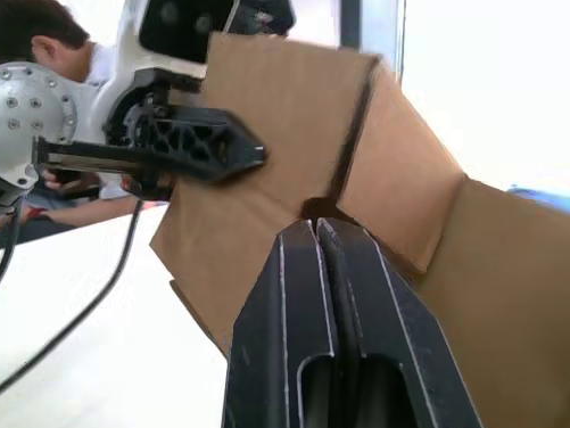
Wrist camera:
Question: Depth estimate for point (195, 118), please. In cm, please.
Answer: Point (195, 118) sits about 16.9 centimeters away.

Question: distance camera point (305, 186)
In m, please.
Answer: Estimated at 0.123 meters.

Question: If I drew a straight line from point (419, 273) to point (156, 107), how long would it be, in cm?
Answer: Around 12.9 centimeters, point to point.

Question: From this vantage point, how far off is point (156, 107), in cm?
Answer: The camera is 19.3 centimeters from point (156, 107).

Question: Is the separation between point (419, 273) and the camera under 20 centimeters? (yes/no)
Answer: yes

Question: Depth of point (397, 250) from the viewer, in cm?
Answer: It's about 13.2 centimeters away.

